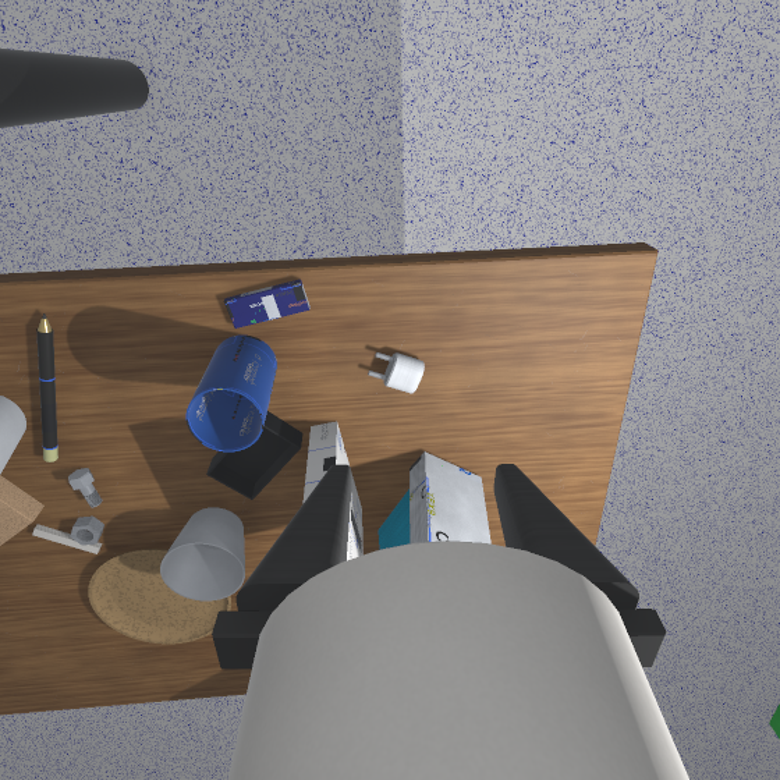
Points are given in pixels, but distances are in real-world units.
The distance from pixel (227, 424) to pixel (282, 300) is 11.1 centimetres.
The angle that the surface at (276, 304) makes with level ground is 0 degrees.
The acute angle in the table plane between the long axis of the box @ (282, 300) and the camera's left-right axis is 13 degrees.
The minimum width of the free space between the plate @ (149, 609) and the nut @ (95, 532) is 2.5 centimetres.
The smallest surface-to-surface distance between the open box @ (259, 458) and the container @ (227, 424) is 1.6 centimetres.
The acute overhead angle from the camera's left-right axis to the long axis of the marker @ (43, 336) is 76 degrees.
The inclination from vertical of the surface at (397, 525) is 0 degrees.
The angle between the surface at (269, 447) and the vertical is 90 degrees.
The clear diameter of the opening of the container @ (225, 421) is 5.3 centimetres.
